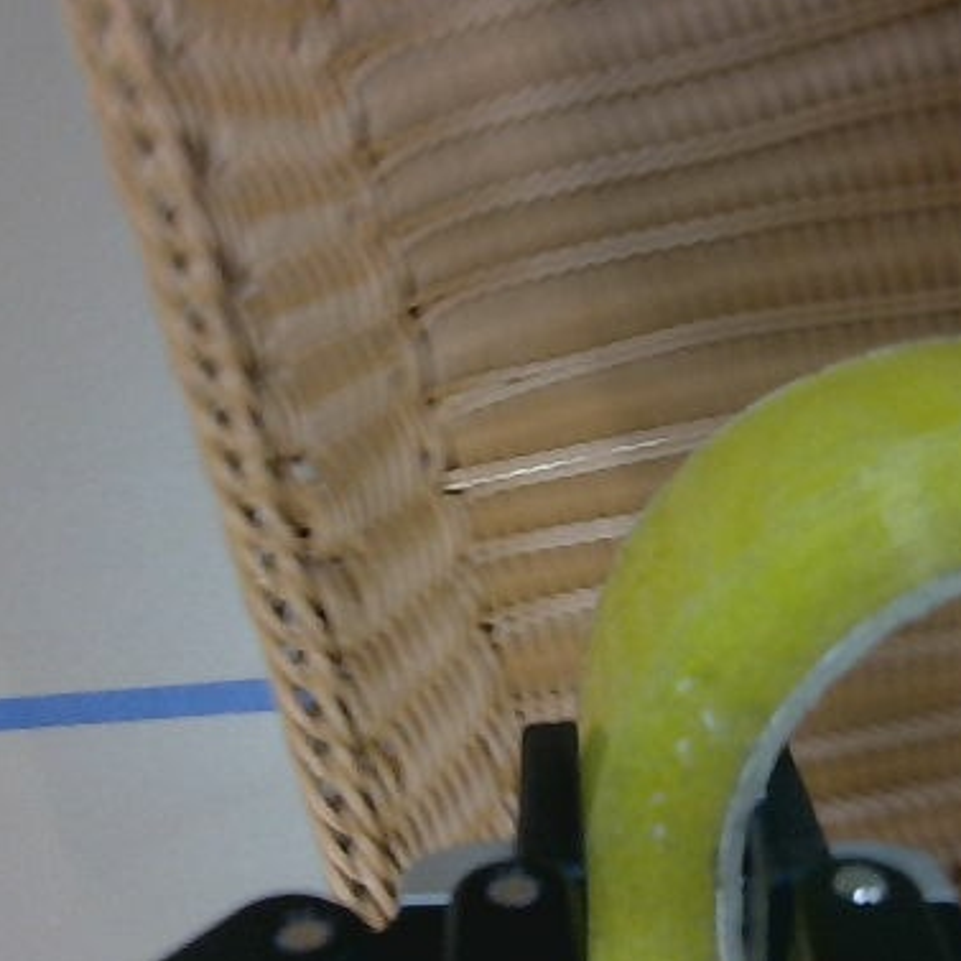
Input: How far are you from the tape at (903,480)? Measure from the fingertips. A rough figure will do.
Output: 7 cm
